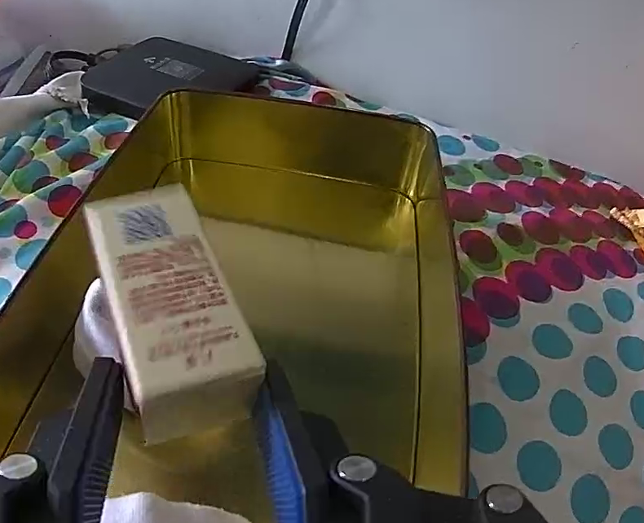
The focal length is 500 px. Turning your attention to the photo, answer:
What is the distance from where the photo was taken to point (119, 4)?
38.5 centimetres

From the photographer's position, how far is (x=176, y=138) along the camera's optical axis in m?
0.28

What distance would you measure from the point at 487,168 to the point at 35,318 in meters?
0.31

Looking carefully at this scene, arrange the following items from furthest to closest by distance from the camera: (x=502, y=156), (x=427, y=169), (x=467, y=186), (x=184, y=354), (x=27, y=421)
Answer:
(x=502, y=156) → (x=467, y=186) → (x=427, y=169) → (x=27, y=421) → (x=184, y=354)

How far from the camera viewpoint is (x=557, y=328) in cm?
25.3

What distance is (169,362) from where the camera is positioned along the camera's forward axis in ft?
0.32

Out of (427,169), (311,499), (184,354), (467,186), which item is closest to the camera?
(311,499)

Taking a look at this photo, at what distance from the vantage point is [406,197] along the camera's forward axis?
300 mm

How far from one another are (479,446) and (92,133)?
0.974ft

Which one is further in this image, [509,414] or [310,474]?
[509,414]

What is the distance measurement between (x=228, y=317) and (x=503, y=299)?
0.20 meters

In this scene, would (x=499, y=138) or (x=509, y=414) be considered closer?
(x=509, y=414)

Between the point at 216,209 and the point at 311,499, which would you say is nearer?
the point at 311,499

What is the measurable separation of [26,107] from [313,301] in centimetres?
24.6

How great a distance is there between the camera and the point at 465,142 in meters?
0.37

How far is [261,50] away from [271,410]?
361mm

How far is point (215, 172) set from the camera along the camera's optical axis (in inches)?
11.61

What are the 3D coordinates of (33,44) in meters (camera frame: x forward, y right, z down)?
(0.426, -0.293, -0.233)

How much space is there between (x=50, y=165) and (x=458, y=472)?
28.3cm

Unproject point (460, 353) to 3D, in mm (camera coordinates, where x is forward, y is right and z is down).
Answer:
(160, 47, 30)

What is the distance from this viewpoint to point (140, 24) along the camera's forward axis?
0.40m

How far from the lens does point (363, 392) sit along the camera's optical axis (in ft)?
0.68

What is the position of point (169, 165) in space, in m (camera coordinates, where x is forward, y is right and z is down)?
(0.281, -0.089, -0.057)
